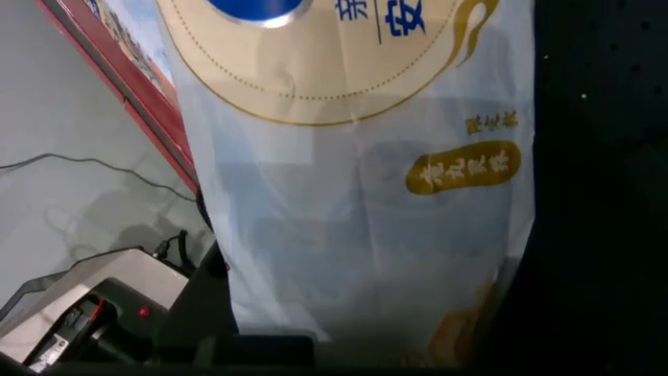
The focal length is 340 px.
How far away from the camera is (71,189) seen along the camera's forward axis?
1163 millimetres

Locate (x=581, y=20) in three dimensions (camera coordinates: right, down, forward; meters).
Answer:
(0.207, -0.138, 0.286)

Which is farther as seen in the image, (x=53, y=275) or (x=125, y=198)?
(x=125, y=198)

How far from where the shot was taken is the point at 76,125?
1.195m

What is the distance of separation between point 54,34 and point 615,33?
1.574m

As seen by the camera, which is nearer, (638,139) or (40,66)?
(638,139)

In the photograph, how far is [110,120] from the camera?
3.970ft

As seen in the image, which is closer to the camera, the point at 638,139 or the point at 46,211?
the point at 638,139

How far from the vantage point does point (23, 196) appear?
3.733 ft

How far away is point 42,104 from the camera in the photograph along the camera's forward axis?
3.899ft

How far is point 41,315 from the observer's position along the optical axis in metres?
0.870

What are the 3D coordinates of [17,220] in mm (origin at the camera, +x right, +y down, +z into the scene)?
(-994, 105, 1124)

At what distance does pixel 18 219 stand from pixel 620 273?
1.496 m

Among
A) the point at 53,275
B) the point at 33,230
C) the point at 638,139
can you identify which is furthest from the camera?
the point at 33,230

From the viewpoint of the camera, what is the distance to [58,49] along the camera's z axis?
48.12 inches

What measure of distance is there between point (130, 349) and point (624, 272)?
3.274 ft

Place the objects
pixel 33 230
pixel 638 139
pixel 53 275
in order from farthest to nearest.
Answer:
pixel 33 230 > pixel 53 275 > pixel 638 139

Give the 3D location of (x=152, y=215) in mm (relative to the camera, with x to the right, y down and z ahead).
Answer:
(-598, 94, 1186)

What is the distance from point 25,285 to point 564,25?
1244mm

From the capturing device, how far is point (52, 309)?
2.880 ft

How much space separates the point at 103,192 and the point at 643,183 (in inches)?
53.22

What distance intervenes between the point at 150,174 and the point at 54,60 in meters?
0.519

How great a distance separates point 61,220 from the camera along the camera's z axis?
1.143 m
